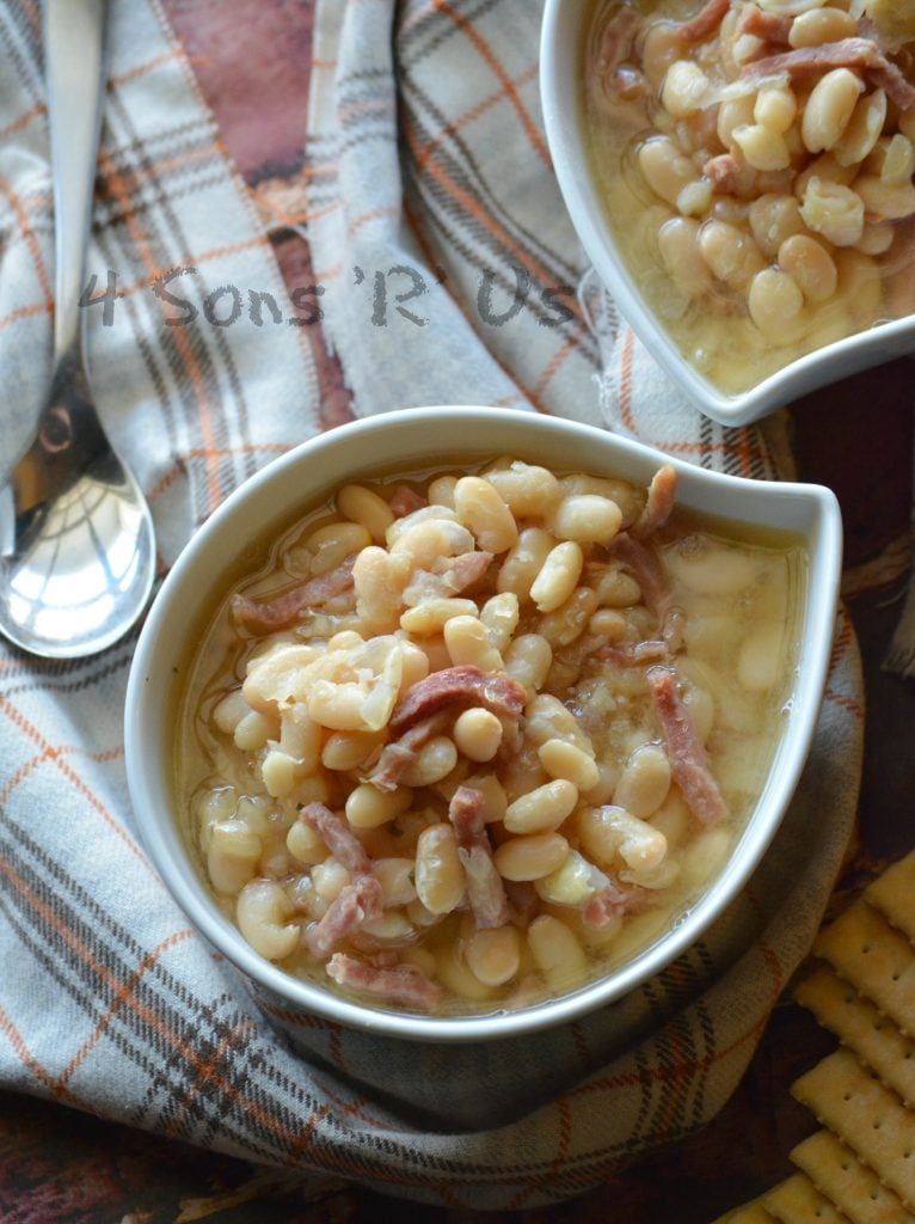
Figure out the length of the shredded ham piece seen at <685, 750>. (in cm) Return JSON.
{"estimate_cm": 3.1}
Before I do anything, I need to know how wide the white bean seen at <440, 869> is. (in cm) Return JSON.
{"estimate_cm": 0.8}
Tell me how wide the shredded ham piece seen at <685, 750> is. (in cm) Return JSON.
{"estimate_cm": 0.6}
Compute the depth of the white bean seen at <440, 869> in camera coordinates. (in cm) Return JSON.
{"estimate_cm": 38.3}
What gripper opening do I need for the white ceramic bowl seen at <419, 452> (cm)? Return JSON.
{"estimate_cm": 11.8}
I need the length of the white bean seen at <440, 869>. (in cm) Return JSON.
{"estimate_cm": 1.6}
